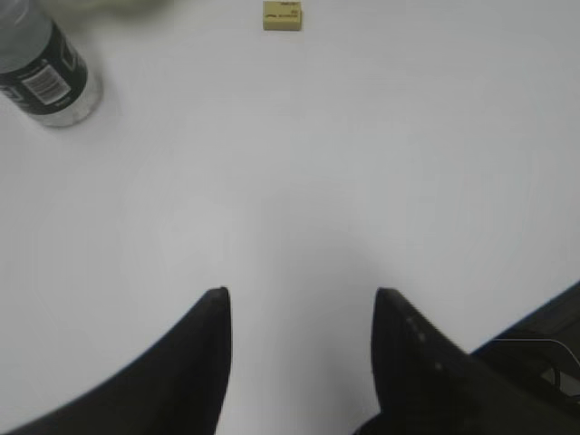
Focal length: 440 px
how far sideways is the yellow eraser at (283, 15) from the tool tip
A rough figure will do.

1 cm to the left

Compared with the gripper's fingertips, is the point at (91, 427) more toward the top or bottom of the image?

bottom

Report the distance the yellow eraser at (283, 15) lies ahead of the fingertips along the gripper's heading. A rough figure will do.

30 cm

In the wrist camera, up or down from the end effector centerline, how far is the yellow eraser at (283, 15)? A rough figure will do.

8 cm up

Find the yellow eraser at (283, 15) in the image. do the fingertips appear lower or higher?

lower

